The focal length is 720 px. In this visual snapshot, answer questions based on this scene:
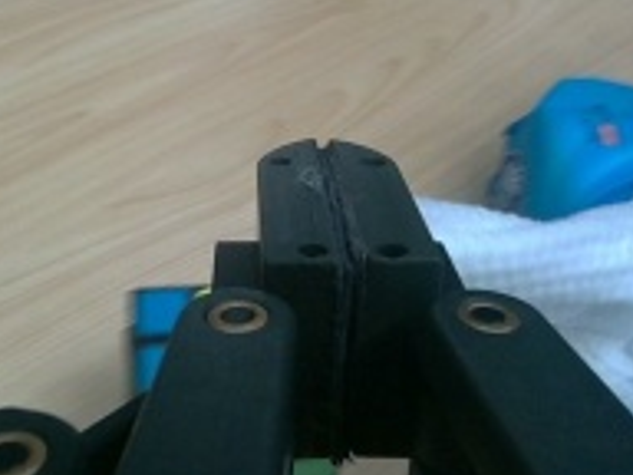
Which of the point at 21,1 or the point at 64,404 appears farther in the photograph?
the point at 21,1

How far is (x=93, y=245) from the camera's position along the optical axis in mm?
287

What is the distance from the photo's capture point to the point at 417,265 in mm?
81

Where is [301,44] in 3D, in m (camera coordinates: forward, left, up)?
(0.396, 0.009, 0.109)

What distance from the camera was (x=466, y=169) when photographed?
35.3 cm

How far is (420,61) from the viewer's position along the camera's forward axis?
1.330ft

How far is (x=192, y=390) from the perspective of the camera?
0.206ft

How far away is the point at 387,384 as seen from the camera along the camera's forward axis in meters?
0.085

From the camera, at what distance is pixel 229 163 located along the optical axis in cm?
33.0

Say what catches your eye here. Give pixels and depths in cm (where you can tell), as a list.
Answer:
- wipe (614, 278)
- pack (614, 133): 27.7 cm

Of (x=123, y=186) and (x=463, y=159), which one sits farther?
(x=463, y=159)

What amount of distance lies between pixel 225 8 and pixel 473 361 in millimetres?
375

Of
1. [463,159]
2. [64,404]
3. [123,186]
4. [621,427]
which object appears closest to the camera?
[621,427]

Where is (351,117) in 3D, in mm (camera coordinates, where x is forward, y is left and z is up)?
(364, -17, 62)

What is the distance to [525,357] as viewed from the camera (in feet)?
0.229

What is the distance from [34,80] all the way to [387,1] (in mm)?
219

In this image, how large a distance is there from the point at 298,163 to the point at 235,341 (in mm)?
45

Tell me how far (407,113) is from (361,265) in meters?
0.303
